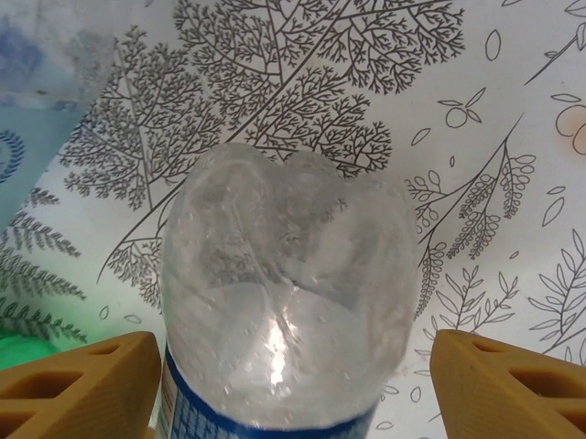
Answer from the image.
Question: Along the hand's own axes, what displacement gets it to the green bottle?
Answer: 9.6 cm left, 2.4 cm down, 2.2 cm forward

